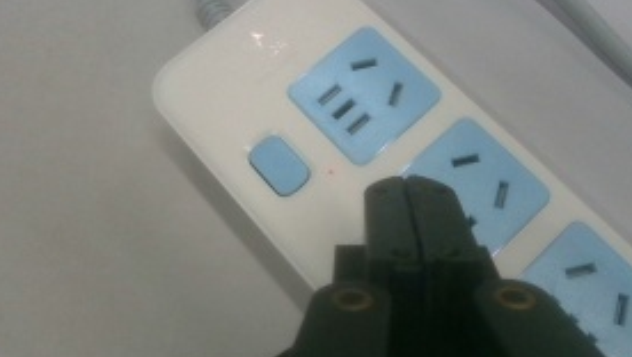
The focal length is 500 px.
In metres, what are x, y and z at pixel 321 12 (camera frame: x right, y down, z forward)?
(0.002, -0.052, 0.158)

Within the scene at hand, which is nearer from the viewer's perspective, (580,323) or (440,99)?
(580,323)

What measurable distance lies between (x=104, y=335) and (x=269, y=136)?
0.085 m

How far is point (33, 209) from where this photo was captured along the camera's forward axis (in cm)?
18.0

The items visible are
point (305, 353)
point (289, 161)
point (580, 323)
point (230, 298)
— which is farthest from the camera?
point (230, 298)

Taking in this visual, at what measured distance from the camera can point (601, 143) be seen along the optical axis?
6.48 inches

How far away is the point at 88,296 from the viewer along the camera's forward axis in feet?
0.555

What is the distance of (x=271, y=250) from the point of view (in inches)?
6.55

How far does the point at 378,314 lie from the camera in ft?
0.220

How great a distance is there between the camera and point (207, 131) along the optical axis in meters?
0.150

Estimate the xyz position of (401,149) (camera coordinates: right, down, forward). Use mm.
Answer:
(25, -8, 140)

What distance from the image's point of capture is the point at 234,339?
0.160 meters

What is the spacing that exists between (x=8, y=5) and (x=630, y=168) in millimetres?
242

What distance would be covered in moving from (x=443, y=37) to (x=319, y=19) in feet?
0.175

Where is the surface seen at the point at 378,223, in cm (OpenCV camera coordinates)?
(1.1, 0.8, 8.9)

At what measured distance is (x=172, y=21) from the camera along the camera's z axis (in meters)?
0.197

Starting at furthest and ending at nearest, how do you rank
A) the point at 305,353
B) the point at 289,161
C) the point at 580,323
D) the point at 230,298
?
1. the point at 230,298
2. the point at 289,161
3. the point at 580,323
4. the point at 305,353

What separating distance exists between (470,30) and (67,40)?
0.154 meters

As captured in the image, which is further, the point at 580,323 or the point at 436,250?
the point at 580,323

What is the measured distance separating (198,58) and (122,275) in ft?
0.248

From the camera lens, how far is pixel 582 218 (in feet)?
0.423

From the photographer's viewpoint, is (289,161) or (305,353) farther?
(289,161)
